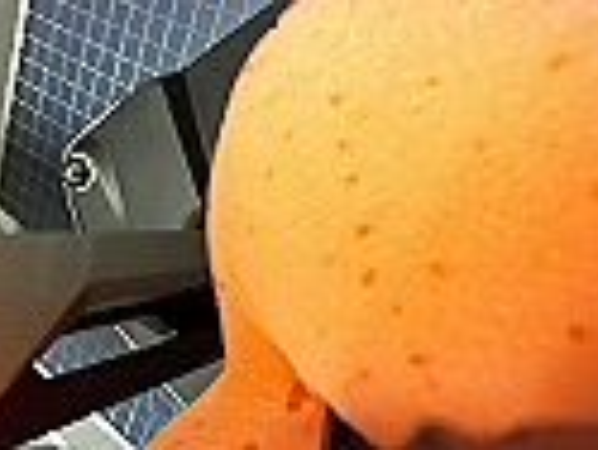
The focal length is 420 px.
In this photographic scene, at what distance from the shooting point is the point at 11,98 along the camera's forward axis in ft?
3.350

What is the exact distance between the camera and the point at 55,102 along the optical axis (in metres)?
0.967

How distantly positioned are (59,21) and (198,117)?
63.2 cm

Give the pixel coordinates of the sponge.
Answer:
(447, 217)

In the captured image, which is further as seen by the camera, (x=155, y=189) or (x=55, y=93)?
(x=55, y=93)

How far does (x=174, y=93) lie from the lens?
536 mm

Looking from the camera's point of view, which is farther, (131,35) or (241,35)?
(131,35)

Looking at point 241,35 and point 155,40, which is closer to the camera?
point 241,35

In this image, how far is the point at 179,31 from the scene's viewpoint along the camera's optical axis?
2.658 feet

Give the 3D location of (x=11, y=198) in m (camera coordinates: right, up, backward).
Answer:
(-0.743, 0.068, -1.078)

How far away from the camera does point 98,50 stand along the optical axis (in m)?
0.895

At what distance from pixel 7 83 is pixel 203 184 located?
815 millimetres

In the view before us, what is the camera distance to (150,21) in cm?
83.2

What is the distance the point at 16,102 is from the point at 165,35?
476 millimetres

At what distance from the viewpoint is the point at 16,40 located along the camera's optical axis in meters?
0.978

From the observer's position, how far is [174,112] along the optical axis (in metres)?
0.526

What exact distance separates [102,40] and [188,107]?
498 mm

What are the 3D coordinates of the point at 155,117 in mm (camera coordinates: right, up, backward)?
(-181, 136, -529)
